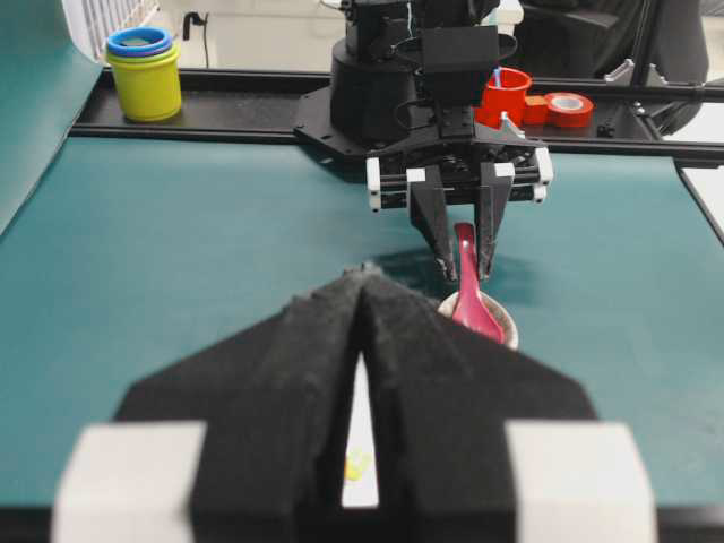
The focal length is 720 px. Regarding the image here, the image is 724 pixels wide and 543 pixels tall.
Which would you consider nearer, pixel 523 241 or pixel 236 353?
pixel 236 353

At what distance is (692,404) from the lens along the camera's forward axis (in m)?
0.506

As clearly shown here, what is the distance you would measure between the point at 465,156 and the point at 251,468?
527 millimetres

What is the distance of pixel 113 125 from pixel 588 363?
579mm

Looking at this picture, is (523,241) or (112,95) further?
(112,95)

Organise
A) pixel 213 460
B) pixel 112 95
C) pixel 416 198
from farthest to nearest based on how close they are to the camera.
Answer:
pixel 112 95
pixel 416 198
pixel 213 460

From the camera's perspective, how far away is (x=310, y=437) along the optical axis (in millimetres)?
68

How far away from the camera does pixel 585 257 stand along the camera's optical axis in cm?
64.6

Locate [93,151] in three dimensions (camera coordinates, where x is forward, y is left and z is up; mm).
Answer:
(786, 280, 126)

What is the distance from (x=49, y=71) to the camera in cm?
78.6

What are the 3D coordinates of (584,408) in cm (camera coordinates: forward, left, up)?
(6.8, -2.2, -1.4)

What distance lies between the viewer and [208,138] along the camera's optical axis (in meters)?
0.810

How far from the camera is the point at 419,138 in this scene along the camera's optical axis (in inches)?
22.59

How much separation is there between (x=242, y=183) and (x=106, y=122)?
20.9cm

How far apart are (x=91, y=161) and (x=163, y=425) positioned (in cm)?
75.6

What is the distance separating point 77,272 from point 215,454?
0.591m

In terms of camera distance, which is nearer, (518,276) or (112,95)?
(518,276)

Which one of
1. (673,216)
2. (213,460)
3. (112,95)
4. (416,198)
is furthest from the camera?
(112,95)

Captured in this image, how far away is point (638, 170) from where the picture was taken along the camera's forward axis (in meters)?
0.780

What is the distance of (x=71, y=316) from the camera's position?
1.862ft

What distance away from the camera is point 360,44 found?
730 mm

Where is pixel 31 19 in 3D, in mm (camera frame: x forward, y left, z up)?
(740, 329, 256)

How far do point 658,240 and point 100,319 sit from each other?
50.1 cm
